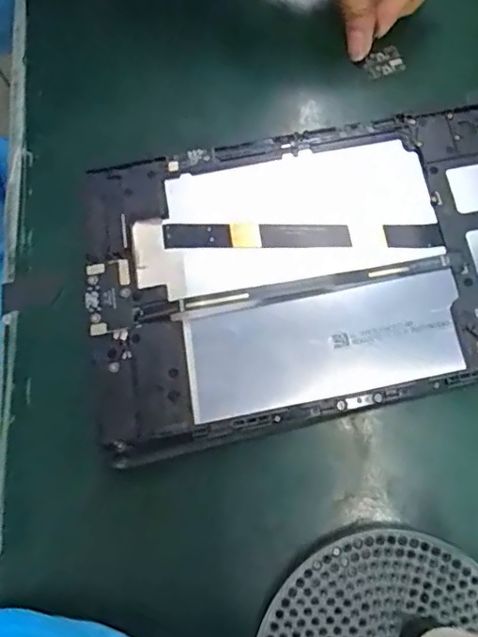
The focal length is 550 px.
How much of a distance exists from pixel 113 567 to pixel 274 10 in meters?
0.342

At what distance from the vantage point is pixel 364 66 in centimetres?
31.8

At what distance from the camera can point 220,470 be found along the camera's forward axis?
27.5 centimetres

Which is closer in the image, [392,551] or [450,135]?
[392,551]

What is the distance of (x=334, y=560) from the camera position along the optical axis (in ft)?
0.808

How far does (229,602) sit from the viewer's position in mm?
255

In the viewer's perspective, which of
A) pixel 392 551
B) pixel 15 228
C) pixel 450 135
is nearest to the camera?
pixel 392 551

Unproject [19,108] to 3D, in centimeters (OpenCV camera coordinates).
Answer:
(-12.6, -12.5, 34.0)

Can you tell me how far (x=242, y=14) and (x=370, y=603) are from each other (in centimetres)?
35.8

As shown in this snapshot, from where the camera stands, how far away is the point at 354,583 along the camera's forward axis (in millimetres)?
242

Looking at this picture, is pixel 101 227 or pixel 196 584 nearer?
pixel 196 584

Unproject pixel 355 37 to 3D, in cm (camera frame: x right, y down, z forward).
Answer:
(6.9, -16.7, 30.8)

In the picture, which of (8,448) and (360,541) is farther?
(8,448)

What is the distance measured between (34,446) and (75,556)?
5.5cm

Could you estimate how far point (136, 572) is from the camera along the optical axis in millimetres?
270

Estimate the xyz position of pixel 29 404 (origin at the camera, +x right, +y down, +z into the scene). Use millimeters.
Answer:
(-99, 41, 292)

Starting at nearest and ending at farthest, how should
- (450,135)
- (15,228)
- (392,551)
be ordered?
(392,551) → (450,135) → (15,228)

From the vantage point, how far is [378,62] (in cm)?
31.6

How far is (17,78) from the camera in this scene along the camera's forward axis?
13.71 inches

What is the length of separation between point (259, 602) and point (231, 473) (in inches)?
2.21

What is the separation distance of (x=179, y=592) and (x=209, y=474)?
0.050 m

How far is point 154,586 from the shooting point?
0.266 metres

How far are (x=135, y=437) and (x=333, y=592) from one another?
0.110 meters
